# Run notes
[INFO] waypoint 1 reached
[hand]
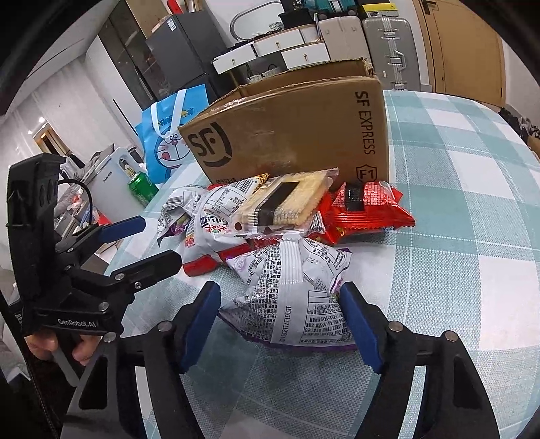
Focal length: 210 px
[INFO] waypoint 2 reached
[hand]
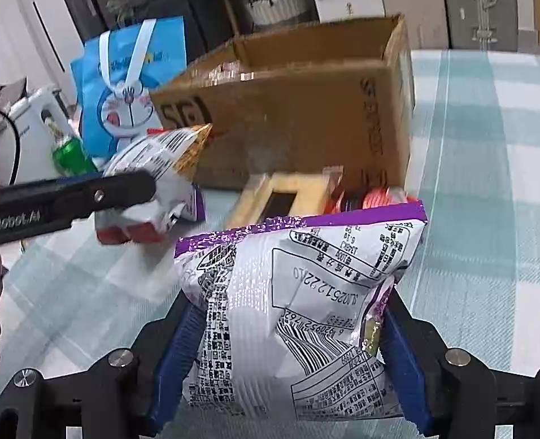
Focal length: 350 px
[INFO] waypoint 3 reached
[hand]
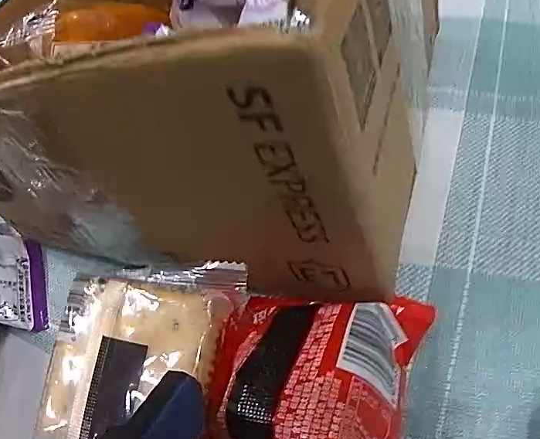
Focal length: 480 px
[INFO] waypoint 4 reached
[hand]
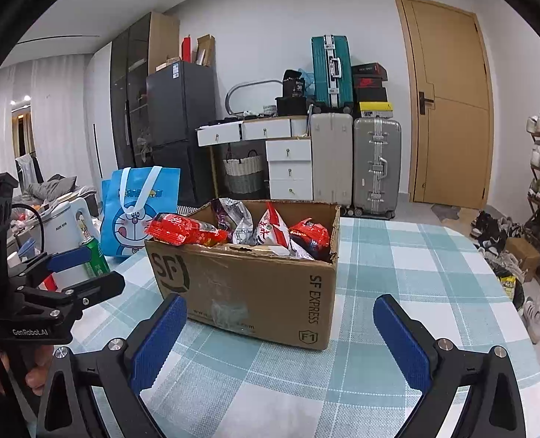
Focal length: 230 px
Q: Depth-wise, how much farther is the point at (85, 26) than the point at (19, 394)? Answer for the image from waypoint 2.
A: about 264.6 cm
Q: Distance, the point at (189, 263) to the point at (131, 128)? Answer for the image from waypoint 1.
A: about 397.2 cm
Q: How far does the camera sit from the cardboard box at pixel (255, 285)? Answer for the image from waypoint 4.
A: about 20.2 cm
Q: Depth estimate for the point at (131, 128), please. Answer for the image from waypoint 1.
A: about 260.6 cm
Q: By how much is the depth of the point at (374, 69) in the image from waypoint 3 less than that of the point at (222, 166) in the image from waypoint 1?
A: 11.7 cm
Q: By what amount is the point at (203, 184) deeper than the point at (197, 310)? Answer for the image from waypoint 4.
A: about 241.2 cm
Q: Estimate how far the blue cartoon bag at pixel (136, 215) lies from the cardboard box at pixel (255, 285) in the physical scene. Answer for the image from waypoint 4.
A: about 55.0 cm
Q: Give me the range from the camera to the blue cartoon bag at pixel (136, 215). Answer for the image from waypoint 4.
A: about 59.2 cm
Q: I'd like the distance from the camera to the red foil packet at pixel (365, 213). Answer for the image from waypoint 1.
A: about 13.7 cm
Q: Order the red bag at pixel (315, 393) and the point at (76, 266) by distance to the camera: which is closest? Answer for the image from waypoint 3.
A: the red bag at pixel (315, 393)
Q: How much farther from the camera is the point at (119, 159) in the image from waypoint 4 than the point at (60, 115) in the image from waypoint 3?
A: 277.3 cm
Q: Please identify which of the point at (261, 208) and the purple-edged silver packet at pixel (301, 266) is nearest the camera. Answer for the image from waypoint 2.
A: the purple-edged silver packet at pixel (301, 266)
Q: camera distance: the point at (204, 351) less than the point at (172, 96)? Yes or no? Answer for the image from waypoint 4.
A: yes
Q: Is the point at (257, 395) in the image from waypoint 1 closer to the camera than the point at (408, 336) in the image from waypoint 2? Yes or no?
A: no
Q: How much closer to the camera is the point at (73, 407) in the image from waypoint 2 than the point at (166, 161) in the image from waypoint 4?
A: 246.4 cm
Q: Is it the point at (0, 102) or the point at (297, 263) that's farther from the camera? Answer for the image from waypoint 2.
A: the point at (0, 102)
